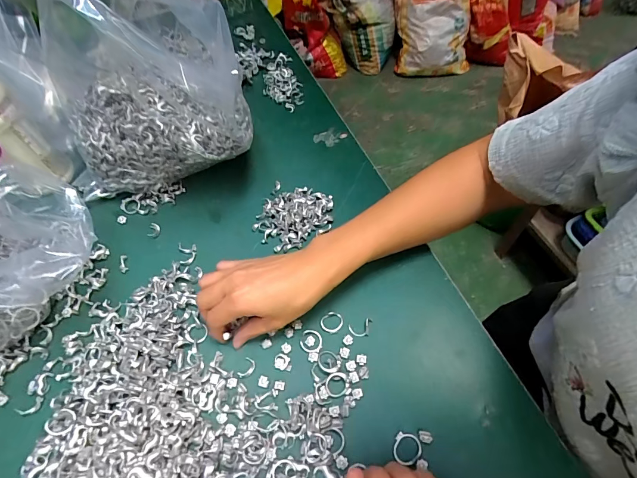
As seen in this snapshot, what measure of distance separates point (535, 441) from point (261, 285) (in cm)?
26.0

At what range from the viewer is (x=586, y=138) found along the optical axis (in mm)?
254

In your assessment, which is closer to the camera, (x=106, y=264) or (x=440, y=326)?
(x=440, y=326)

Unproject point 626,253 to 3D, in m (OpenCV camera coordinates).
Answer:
(0.181, 0.008, 0.211)

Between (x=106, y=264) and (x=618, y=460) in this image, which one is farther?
(x=106, y=264)

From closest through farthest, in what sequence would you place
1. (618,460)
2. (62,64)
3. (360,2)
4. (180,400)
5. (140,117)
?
1. (618,460)
2. (180,400)
3. (140,117)
4. (62,64)
5. (360,2)

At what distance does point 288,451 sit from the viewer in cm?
29.6

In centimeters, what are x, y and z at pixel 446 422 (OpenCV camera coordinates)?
(10.8, 15.5, 30.2)

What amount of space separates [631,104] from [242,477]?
37.5cm

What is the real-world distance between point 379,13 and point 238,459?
1889mm

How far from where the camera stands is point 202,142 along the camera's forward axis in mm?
397

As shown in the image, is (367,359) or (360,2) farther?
(360,2)

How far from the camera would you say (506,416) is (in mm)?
304

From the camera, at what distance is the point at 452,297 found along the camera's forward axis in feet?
1.200

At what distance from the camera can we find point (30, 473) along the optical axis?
0.296 metres

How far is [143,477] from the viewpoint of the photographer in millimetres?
276

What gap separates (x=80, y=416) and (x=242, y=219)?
242mm

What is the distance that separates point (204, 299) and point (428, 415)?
0.220 m

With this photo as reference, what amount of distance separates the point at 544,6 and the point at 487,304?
1.483m

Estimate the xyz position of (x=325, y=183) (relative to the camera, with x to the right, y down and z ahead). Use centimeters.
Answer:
(0.9, -7.0, 44.9)

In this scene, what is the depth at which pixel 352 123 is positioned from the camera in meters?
1.613

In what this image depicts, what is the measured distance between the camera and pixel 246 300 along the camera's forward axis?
299 mm

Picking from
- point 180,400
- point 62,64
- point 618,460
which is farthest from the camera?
point 62,64
